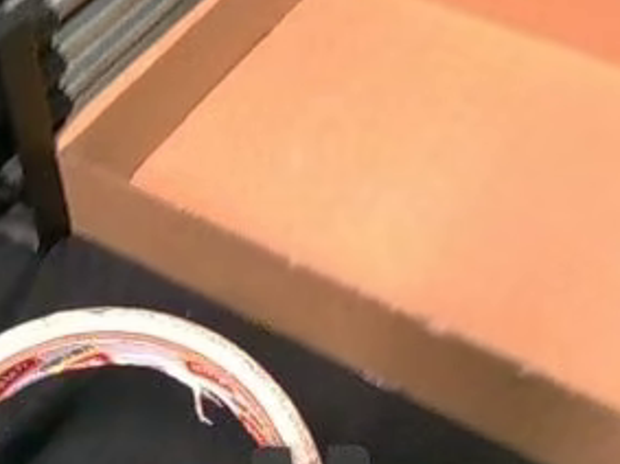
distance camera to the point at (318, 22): 38 cm.
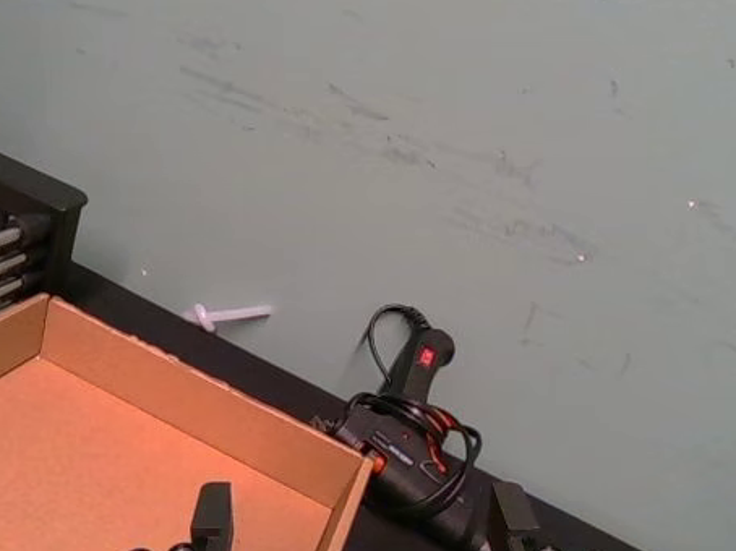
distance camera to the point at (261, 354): 45 cm.
